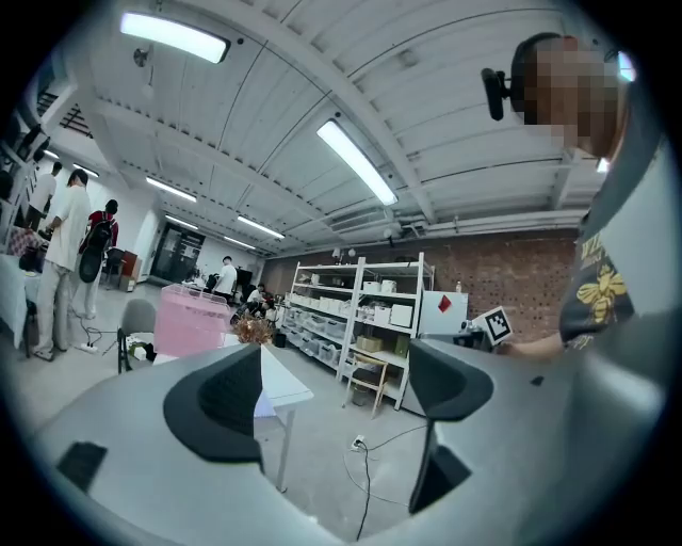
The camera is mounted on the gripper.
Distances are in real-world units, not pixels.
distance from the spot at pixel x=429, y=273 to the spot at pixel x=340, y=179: 195 cm
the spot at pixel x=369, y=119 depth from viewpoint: 110 cm
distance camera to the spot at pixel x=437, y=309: 168 cm
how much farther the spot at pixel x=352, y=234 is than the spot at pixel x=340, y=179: 101 cm
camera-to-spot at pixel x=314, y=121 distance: 134 cm
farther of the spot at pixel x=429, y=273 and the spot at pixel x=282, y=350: The spot at pixel x=282, y=350
